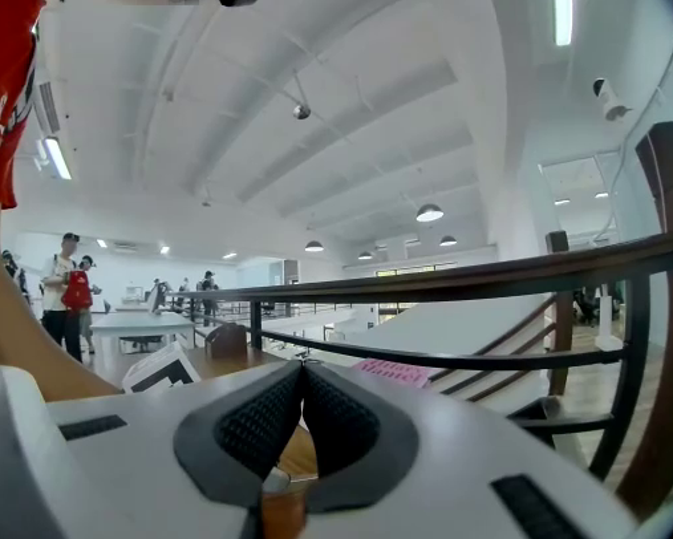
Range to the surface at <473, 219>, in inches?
229.6
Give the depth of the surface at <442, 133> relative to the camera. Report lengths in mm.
3124
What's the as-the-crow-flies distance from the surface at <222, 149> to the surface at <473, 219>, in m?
7.080
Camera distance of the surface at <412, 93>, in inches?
90.0
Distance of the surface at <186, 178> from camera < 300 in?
Yes
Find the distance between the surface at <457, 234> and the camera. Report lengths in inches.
243.4
